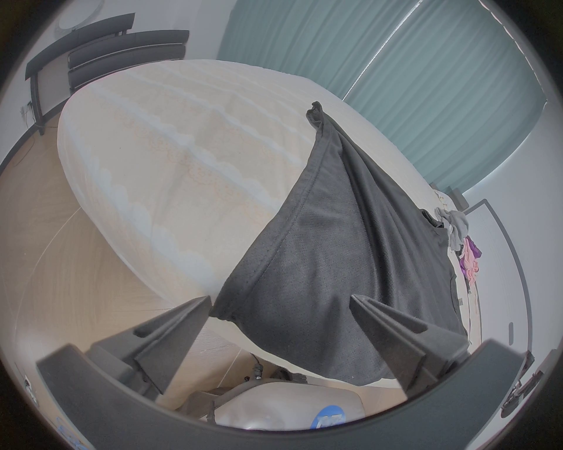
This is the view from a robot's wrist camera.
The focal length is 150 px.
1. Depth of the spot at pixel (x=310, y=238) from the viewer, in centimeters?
11.5 centimeters
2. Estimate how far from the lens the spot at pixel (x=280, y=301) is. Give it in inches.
3.5 inches
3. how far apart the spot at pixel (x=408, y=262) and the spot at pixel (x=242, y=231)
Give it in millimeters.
212 millimeters
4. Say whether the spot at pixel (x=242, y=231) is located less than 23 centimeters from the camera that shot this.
yes
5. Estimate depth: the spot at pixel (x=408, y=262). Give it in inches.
6.5 inches
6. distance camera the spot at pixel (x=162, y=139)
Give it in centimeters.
10.7 centimeters
